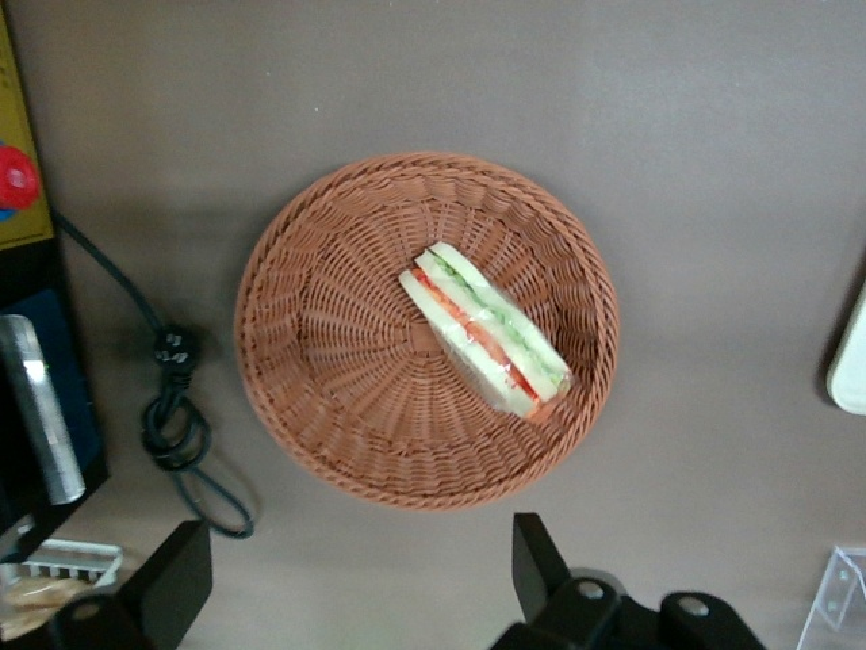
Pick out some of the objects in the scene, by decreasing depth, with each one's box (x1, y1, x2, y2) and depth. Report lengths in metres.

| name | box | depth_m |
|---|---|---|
| white plastic object | [0, 539, 123, 588] | 0.521 |
| brown wicker basket | [235, 153, 618, 509] | 0.453 |
| black toaster oven | [0, 238, 107, 562] | 0.375 |
| wrapped sandwich | [399, 242, 572, 420] | 0.347 |

